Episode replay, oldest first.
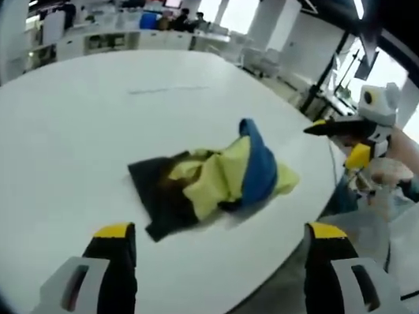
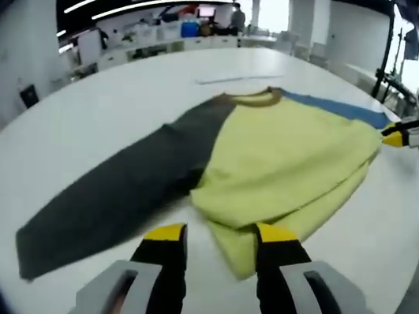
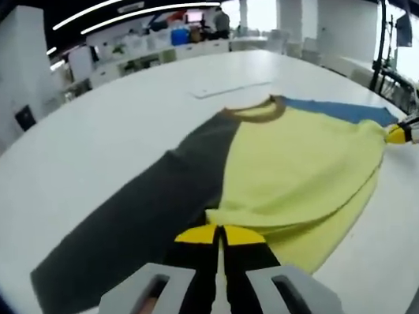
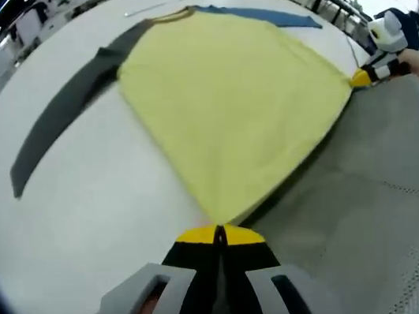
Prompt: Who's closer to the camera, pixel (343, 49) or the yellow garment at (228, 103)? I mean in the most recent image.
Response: The yellow garment at (228, 103).

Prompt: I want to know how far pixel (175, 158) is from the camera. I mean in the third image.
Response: Around 22.4 cm.

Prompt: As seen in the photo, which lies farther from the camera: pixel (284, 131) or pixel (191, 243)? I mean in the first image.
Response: Pixel (284, 131).

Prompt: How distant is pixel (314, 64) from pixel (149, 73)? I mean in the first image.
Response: Around 487.9 cm.

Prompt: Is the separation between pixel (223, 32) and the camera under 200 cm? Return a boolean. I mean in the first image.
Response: False

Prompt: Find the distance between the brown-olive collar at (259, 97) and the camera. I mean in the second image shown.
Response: Around 31.9 cm.

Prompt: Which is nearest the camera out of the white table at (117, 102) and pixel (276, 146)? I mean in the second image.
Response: Pixel (276, 146).

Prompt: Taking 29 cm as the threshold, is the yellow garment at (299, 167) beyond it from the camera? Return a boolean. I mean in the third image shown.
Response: False

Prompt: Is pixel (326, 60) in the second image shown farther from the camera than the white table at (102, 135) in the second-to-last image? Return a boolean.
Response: True

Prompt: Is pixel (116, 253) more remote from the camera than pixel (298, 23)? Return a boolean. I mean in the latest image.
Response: False

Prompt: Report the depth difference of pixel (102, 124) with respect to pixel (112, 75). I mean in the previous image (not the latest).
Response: Around -131.0 cm.

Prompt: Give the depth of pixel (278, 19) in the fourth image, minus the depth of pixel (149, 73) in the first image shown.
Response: -27.0 cm.

